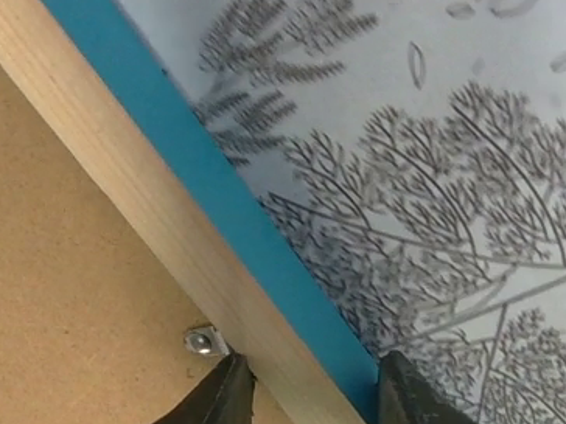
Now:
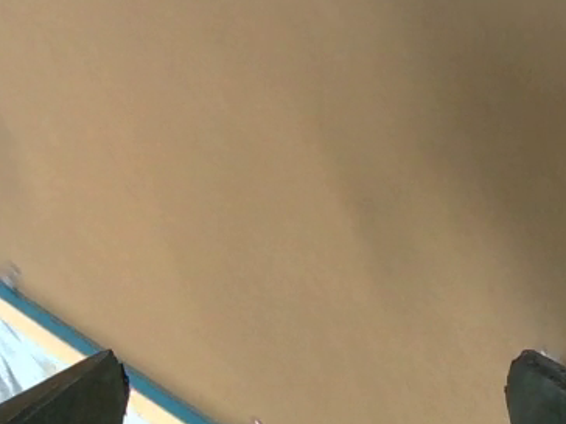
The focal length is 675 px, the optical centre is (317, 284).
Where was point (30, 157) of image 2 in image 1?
out of view
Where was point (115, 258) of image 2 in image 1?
out of view
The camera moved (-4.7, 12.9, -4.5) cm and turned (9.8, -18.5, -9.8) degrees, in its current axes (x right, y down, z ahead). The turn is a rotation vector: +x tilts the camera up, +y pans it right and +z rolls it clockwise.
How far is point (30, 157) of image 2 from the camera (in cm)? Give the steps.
Same point in image 1: out of view, so can't triangulate
Depth by eye ≈ 35.7 cm
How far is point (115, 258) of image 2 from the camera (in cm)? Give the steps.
Same point in image 1: out of view, so can't triangulate
Depth by eye ≈ 34.6 cm
